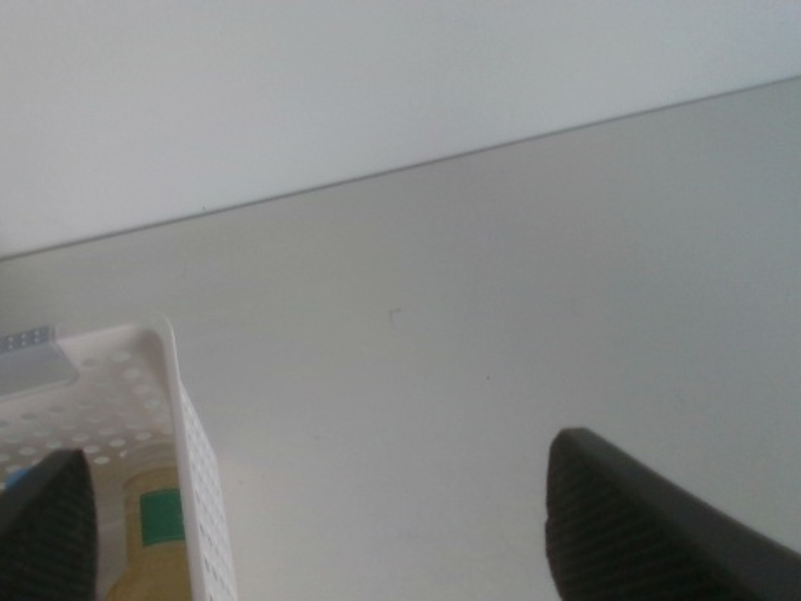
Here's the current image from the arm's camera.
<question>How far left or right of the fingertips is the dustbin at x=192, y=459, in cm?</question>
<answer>Measured left/right from the fingertips, the dustbin at x=192, y=459 sits 5.0 cm left.</answer>
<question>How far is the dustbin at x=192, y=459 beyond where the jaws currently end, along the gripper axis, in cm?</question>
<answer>The remaining forward travel before the fingers are even with the dustbin at x=192, y=459 is 17.5 cm.</answer>
